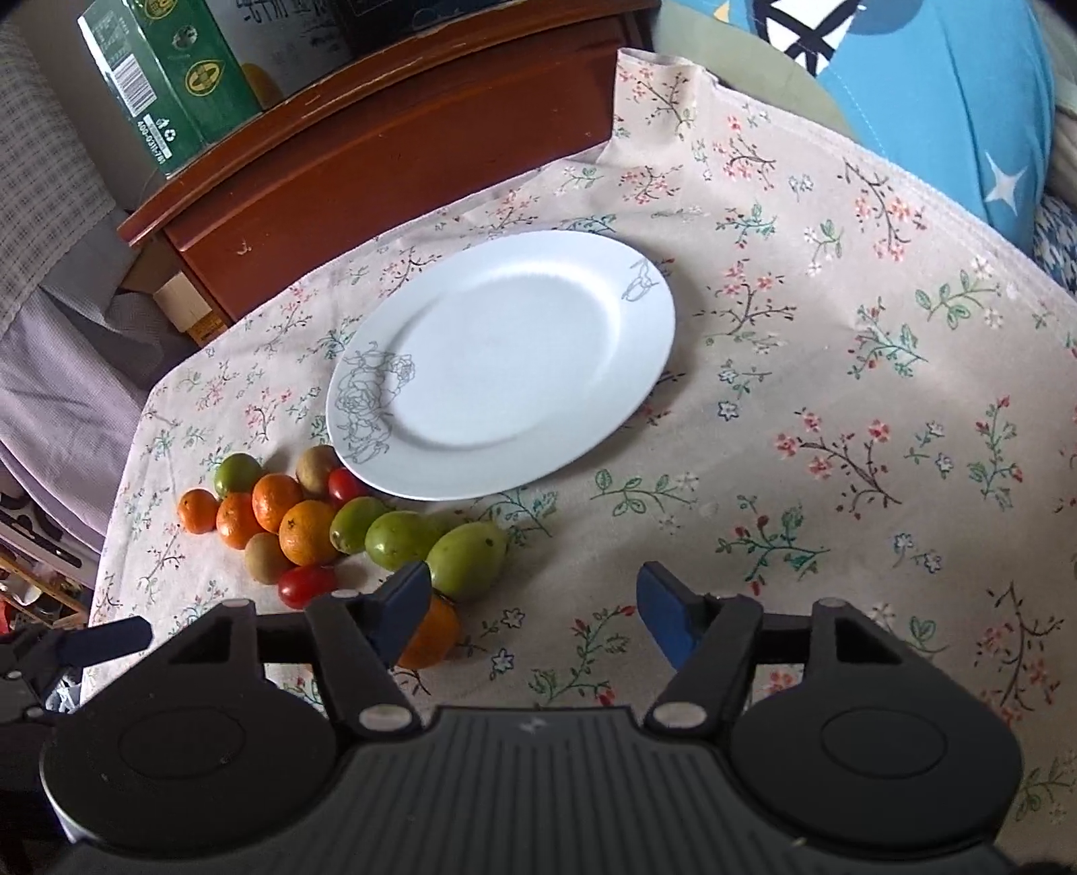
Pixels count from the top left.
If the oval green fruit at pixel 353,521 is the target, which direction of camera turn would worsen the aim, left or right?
right

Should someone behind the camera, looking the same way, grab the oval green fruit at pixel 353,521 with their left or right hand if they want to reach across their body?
right

